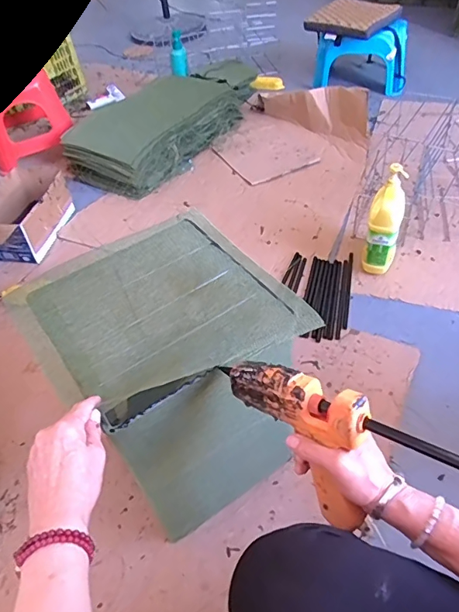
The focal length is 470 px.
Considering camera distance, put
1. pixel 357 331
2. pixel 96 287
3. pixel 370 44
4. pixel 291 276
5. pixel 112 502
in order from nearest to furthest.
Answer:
pixel 96 287 < pixel 112 502 < pixel 357 331 < pixel 291 276 < pixel 370 44

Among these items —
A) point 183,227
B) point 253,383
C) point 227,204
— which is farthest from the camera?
point 227,204

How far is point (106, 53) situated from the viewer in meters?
2.445

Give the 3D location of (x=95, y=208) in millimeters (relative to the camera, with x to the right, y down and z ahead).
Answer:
(-431, -313, 1502)

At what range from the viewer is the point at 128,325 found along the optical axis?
61.2cm

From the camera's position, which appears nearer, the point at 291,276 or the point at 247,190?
the point at 291,276

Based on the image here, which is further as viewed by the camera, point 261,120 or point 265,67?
point 265,67

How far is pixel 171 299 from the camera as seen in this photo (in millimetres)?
636

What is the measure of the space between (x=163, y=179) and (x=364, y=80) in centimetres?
112.1

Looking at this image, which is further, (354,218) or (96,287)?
(354,218)

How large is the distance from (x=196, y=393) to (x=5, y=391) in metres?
0.708

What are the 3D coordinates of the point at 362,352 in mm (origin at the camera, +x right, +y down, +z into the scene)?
(296, 104, 1037)

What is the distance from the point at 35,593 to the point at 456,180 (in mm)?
1450

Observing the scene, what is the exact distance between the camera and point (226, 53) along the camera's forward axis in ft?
7.081

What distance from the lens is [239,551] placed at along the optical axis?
791mm

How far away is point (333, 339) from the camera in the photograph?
1072 mm

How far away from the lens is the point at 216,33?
226.7cm

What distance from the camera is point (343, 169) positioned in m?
1.517

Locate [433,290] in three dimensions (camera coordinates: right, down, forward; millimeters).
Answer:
(504, -39, 1154)

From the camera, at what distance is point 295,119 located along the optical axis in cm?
175.8

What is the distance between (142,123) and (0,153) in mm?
512

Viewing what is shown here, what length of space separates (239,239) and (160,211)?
0.973 feet

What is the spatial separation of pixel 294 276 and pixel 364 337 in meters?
0.261
